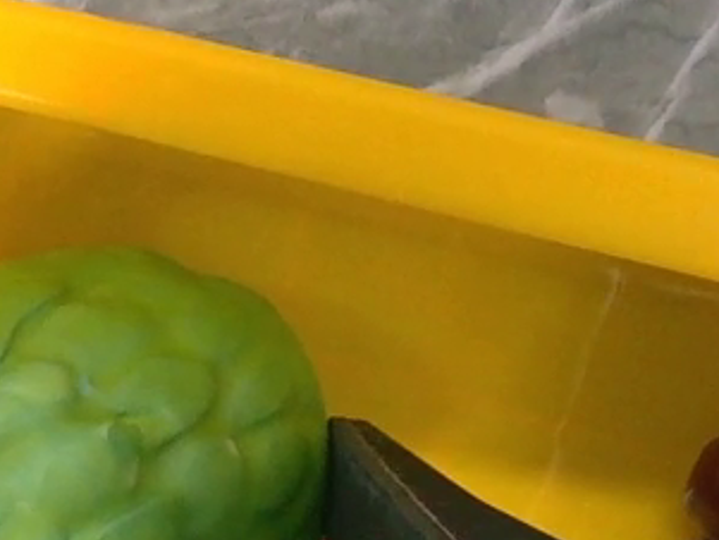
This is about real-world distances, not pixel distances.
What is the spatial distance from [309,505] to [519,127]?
2.23 inches

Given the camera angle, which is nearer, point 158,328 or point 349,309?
point 158,328

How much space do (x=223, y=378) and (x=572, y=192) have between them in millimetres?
47

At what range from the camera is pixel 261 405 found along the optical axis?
131mm

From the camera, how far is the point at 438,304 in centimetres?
17.5

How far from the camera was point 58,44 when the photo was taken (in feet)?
0.36

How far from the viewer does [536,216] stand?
0.11m

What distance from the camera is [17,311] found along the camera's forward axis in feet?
0.42

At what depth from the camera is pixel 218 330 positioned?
134mm

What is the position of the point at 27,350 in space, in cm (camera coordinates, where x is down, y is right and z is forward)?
(1.0, -4.1, 12.3)

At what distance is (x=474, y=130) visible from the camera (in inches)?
4.38

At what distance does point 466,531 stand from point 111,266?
6.1 cm

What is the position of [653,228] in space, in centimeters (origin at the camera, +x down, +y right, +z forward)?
(-0.4, 2.8, 11.3)

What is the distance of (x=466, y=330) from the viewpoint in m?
0.18

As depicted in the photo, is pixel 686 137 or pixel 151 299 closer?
pixel 151 299

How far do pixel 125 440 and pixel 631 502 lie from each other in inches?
3.80

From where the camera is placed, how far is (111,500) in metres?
0.12

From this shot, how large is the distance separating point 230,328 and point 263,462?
18 mm

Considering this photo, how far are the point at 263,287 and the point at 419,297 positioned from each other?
2.5 cm

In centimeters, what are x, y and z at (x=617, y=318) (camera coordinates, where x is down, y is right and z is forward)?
(0.8, 3.9, 17.5)

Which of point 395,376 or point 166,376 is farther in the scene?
point 395,376
